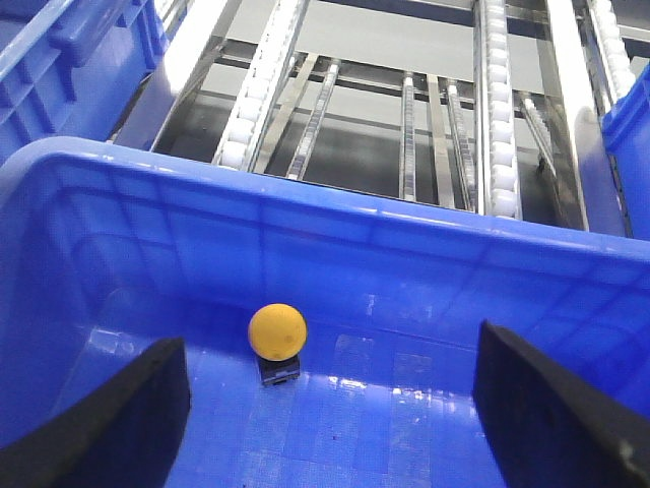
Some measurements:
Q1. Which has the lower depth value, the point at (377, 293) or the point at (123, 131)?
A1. the point at (377, 293)

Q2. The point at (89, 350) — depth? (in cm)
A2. roughly 39.1cm

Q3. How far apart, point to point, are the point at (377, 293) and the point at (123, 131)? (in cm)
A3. roughly 31.2cm

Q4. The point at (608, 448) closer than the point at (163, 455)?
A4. yes

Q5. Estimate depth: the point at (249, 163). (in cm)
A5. roughly 51.3cm

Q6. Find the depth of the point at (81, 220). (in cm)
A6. roughly 34.2cm

